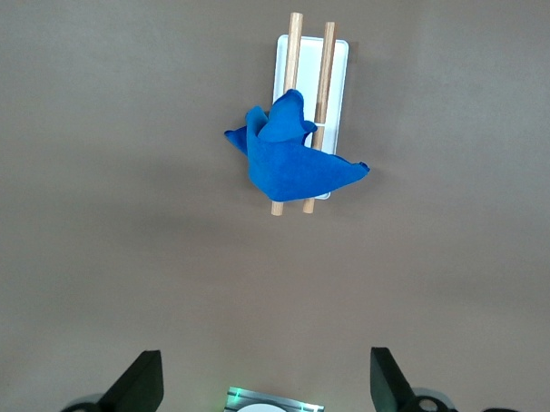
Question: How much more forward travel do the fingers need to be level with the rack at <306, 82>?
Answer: About 361 millimeters.

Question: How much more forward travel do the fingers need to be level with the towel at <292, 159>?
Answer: About 281 millimeters.

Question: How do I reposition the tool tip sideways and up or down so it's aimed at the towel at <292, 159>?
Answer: Right: 13 millimeters; up: 115 millimeters.

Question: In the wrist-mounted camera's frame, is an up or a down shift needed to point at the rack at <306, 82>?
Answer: Up.

